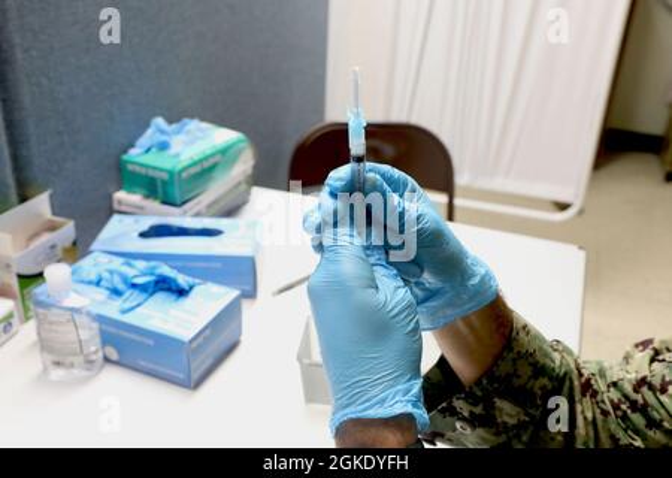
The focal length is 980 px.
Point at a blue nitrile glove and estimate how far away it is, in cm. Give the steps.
Location: (366, 333)
Endpoints: (341, 230), (387, 417)
Size in pixels = √((387 − 341)² + (417 − 230)²) = 193 px
Real size ≈ 17.9 cm
Depth = focal length × real size / size in pixels = 980 × 17.9 / 193 = 90.9 cm
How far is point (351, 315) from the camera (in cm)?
91.1
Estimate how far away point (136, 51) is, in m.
1.338
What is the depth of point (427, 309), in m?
1.030
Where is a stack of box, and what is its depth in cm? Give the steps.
Location: (188, 178)
Endpoints: (112, 196), (253, 163)
Size in pixels = √((253 − 112)² + (196 − 163)²) = 145 px
Real size ≈ 20.2 cm
Depth = focal length × real size / size in pixels = 980 × 20.2 / 145 = 136.5 cm
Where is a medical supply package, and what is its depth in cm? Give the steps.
Location: (160, 324)
Endpoints: (36, 289), (233, 347)
Size in pixels = √((233 − 36)² + (347 − 289)²) = 205 px
Real size ≈ 22.8 cm
Depth = focal length × real size / size in pixels = 980 × 22.8 / 205 = 109.0 cm
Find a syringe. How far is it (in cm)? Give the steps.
Location: (357, 135)
Endpoints: (356, 67), (359, 191)
Size in pixels = √((359 − 356)² + (191 − 67)²) = 124 px
Real size ≈ 11.9 cm
Depth = focal length × real size / size in pixels = 980 × 11.9 / 124 = 94.0 cm
